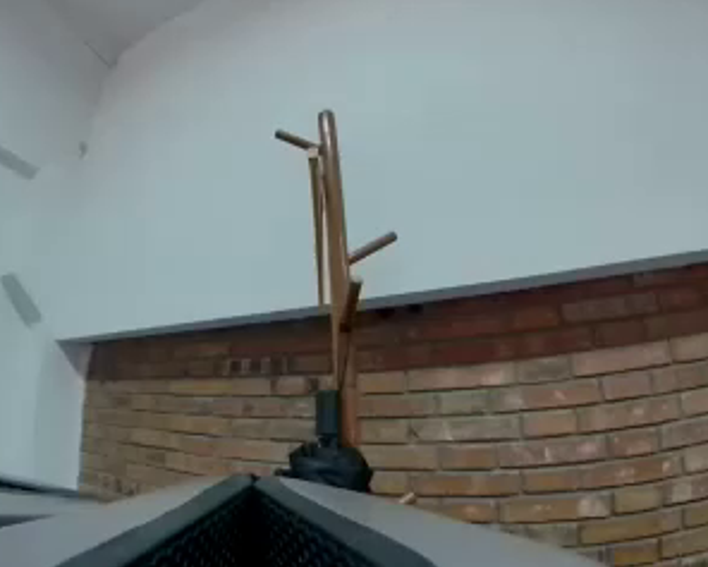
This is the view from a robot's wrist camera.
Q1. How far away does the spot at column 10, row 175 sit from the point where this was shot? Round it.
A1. Approximately 102 centimetres.

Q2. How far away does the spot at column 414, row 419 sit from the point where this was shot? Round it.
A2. Approximately 82 centimetres.

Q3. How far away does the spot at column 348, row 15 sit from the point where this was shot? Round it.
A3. Approximately 113 centimetres.

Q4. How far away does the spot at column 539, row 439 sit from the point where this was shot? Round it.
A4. Approximately 73 centimetres.

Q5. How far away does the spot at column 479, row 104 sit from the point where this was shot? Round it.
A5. Approximately 88 centimetres.

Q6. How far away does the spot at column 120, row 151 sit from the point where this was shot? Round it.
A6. Approximately 126 centimetres.

